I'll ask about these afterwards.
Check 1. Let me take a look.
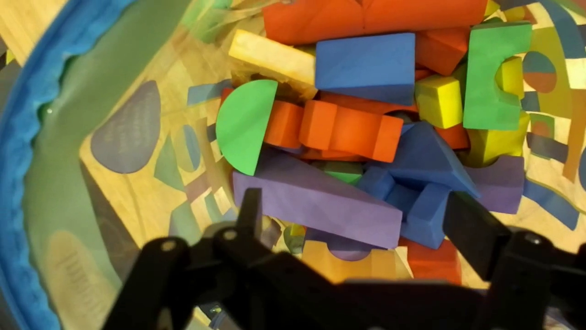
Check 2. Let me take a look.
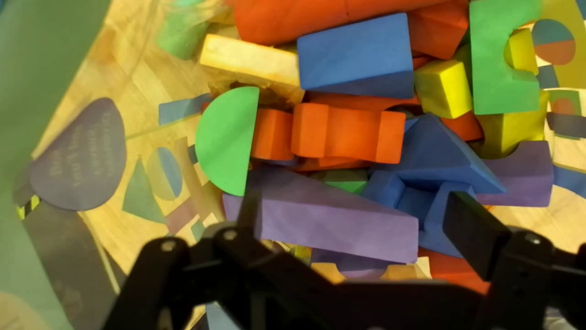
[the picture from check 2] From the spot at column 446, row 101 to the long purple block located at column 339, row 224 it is 119 mm.
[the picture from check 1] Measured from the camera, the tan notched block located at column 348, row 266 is 300 mm away.
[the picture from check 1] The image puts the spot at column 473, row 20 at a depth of 228 mm.
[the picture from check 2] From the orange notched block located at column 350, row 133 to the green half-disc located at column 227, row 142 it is 90 mm.
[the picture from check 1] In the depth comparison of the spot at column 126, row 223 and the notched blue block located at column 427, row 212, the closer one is the spot at column 126, row 223.
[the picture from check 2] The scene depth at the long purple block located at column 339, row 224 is 245 mm.
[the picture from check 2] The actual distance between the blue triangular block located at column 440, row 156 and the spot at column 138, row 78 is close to 328 mm.
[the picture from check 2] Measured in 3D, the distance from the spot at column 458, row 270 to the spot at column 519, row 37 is 171 mm.
